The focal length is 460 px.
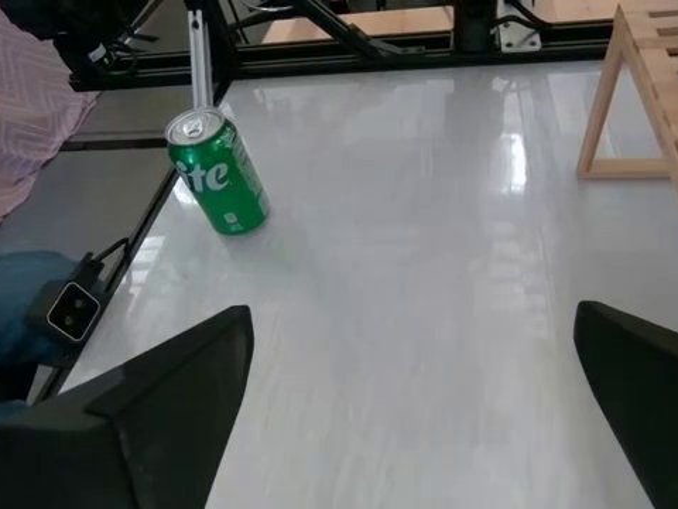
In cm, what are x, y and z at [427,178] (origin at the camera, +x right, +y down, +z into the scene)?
(10.1, -8.5, 51.6)

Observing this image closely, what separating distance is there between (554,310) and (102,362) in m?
0.412

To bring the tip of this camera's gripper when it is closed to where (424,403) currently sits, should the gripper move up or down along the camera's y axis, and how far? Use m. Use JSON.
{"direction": "down", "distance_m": 0.098}

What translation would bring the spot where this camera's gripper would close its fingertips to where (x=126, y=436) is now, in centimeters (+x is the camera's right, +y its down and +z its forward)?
(-4.6, 0.6, -4.4)

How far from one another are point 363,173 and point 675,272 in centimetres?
32.9

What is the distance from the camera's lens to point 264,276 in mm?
470

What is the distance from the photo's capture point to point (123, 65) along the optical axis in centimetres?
81.7

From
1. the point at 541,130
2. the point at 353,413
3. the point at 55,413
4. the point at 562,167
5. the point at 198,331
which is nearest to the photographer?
the point at 55,413

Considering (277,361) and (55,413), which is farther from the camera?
(277,361)

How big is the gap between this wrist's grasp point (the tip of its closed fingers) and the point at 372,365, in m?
0.286

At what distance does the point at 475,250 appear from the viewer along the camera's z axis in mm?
439

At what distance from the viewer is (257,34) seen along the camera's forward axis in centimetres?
82.0

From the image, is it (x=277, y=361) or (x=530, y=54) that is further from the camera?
(x=530, y=54)

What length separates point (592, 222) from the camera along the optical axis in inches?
17.02

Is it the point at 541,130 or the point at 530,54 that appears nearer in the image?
the point at 541,130

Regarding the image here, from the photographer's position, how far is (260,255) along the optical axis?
1.608 ft

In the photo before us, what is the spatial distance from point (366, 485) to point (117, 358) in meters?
0.262

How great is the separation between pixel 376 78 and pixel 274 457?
530 millimetres

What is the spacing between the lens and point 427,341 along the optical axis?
0.389 m

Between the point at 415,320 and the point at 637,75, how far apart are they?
0.251m

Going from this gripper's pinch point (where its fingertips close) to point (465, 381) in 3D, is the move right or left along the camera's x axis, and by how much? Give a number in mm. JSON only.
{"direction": "right", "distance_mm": 84}

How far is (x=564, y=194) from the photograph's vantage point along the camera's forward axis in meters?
0.461

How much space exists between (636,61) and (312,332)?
0.330 metres

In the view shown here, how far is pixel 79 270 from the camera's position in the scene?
0.446 m

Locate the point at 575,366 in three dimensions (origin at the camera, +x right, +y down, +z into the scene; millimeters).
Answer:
(186, 88, 348)

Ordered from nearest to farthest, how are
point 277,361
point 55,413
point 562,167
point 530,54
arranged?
1. point 55,413
2. point 277,361
3. point 562,167
4. point 530,54

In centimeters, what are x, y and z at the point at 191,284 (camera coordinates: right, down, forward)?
(-15.1, 3.1, 48.3)
